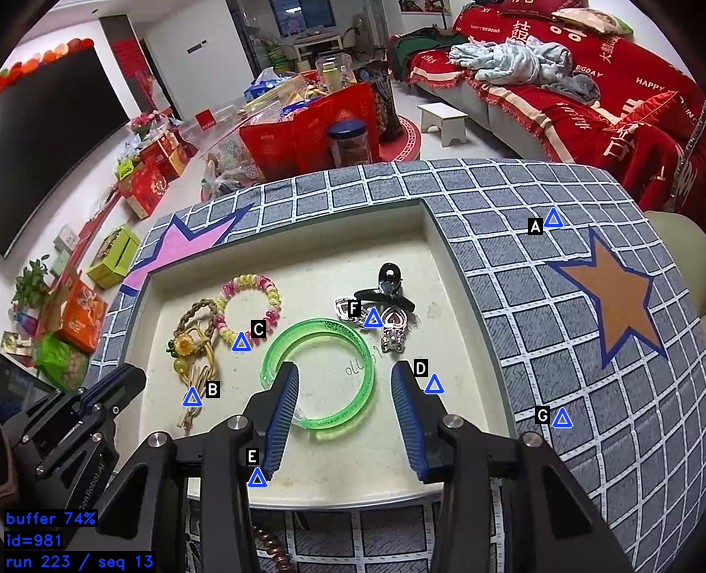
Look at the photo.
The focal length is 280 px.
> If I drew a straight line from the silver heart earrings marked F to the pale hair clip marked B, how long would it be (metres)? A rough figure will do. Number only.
0.15
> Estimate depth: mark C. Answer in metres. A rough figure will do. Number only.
0.20
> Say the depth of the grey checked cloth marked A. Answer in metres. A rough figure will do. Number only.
0.24
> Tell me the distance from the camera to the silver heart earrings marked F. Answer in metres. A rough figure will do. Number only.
0.19
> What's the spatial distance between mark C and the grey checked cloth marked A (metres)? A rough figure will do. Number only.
0.33
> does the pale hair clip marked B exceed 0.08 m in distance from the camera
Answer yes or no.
Yes
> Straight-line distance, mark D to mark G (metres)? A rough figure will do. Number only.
0.10
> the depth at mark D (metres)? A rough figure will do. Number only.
0.17
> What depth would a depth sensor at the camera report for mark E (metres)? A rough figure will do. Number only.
0.06
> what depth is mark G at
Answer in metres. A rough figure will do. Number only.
0.13
